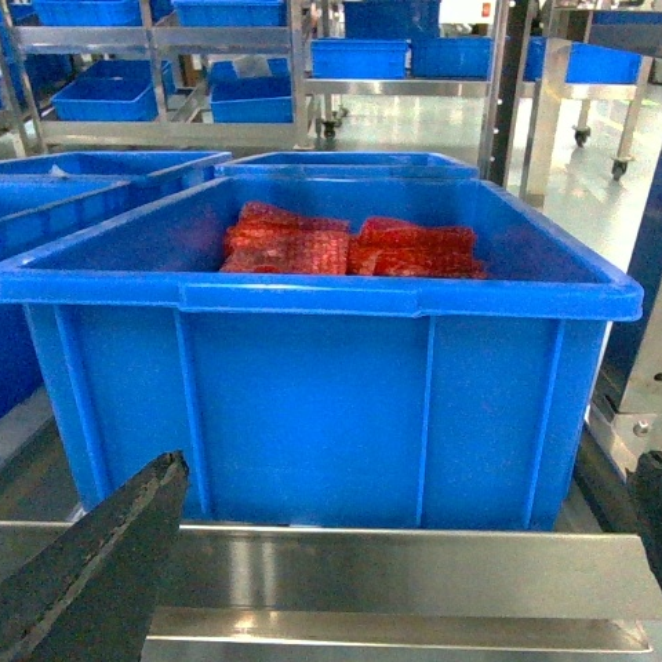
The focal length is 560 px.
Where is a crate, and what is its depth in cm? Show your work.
Pixel: (316, 388)
Edge pixels: (32, 333), (604, 344)
Span in the image = sqrt((604 - 32)^2 + (344 - 333)^2) = 572 px
Real span ≈ 30.9 cm
Distance from the camera = focal length * real span / span in the image = 560 * 30.9 / 572 = 30.3 cm
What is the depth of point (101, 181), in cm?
70.8
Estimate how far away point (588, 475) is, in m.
0.390
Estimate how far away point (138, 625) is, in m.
0.084
